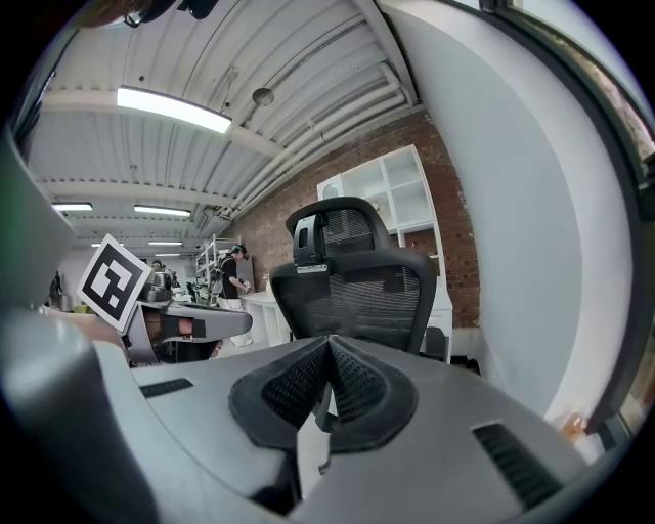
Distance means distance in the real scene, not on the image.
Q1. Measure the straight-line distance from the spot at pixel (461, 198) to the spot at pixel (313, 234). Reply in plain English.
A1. Measured in 3D, the distance from the spot at pixel (461, 198) to the spot at pixel (313, 234) is 142.3 cm.

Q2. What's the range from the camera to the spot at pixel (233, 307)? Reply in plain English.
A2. In camera coordinates, the spot at pixel (233, 307) has a depth of 199.7 cm.

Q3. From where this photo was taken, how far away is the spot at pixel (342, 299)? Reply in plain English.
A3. The distance from the camera to the spot at pixel (342, 299) is 41.5 cm.

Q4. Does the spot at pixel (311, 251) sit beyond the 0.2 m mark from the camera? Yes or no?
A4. yes

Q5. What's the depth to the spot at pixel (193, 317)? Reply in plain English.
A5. The estimated depth of the spot at pixel (193, 317) from the camera is 12.0 cm.

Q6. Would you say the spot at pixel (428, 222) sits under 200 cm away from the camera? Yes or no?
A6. yes

